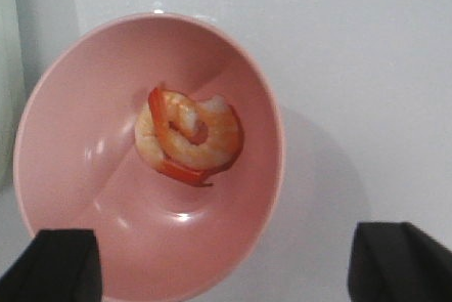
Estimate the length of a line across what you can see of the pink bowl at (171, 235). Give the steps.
True size ≈ 13.2 cm
Opposite edges: (52, 65), (253, 247)
Size in the image = √((253 - 52)² + (247 - 65)²) = 271 px
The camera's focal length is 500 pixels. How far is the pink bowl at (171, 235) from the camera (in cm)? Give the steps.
Depth = focal length × true size / size in the image = 500 × 13.2 / 271 = 24.4 cm
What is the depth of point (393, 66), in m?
0.264
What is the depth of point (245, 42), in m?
0.291
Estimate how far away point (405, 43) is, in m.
0.264
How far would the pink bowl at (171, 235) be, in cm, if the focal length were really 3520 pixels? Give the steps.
Depth = focal length × true size / size in the image = 3520 × 13.2 / 271 = 171.5 cm
